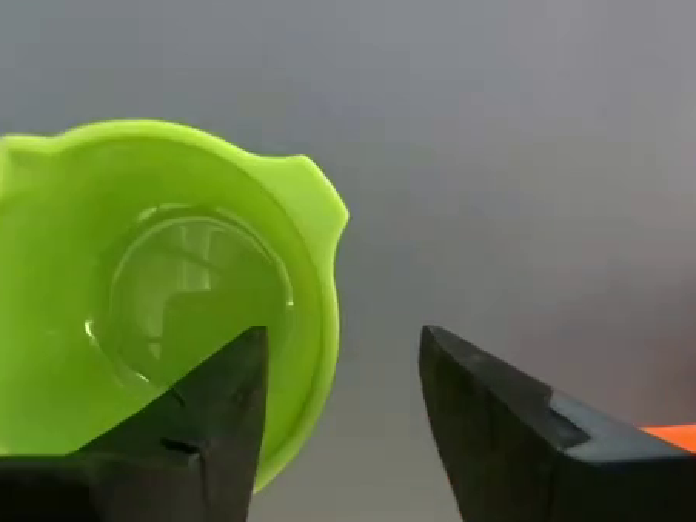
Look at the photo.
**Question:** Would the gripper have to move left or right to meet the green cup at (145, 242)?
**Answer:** left

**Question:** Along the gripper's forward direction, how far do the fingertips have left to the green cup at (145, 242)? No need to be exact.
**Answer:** Still 0.04 meters.

